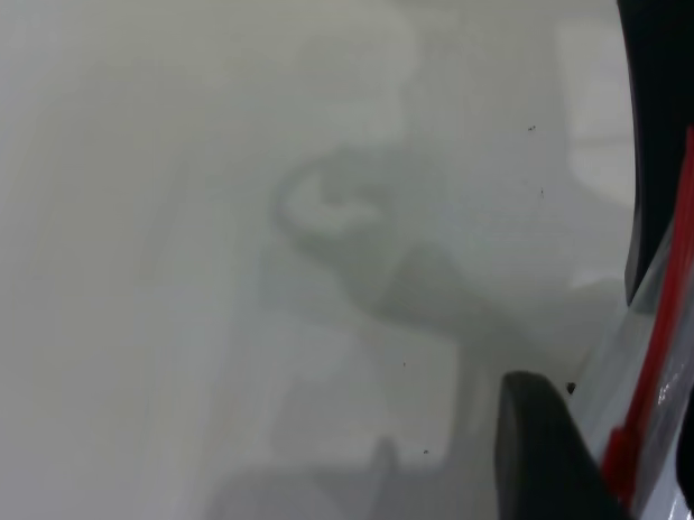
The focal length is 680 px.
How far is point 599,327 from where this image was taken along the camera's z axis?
0.854ft

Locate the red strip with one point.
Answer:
(668,313)

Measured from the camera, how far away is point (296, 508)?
9.34 inches

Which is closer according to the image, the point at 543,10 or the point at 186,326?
the point at 186,326

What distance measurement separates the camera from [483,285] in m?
0.27

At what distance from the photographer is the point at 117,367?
0.26 meters

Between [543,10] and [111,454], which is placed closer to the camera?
[111,454]

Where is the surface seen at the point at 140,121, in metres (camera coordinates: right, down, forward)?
(-0.086, -0.058, 0.292)

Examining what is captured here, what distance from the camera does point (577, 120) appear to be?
0.29 m

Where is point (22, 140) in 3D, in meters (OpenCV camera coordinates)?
(-0.133, -0.049, 0.287)

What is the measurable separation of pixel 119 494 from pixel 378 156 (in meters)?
0.16

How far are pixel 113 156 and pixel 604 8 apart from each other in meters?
0.23

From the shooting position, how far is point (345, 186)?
0.28 meters

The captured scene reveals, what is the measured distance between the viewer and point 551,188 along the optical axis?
279 millimetres

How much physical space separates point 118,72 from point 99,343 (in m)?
0.12

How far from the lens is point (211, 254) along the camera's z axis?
27.1 centimetres

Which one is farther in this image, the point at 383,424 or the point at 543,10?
the point at 543,10

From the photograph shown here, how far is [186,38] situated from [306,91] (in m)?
0.06
